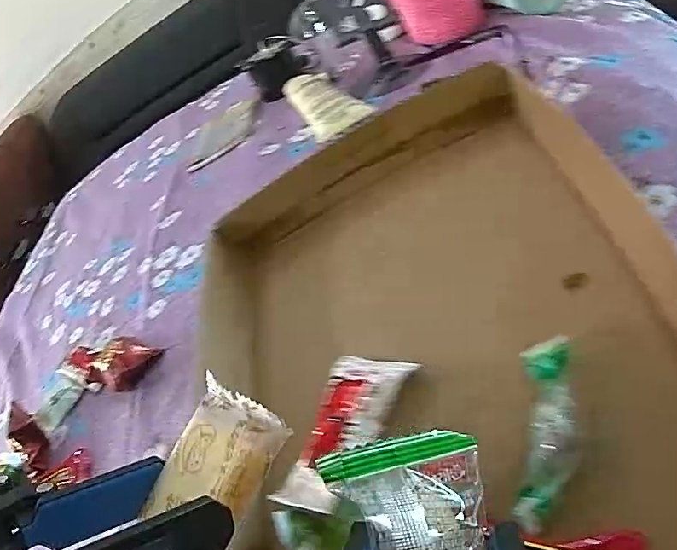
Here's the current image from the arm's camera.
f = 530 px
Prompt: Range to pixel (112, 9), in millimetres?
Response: 1613 mm.

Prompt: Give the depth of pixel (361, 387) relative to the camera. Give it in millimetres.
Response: 208 mm.

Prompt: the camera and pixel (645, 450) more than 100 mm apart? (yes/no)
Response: Yes.

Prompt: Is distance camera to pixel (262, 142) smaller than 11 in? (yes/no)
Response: No.

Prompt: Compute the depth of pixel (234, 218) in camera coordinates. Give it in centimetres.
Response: 33.3 cm.

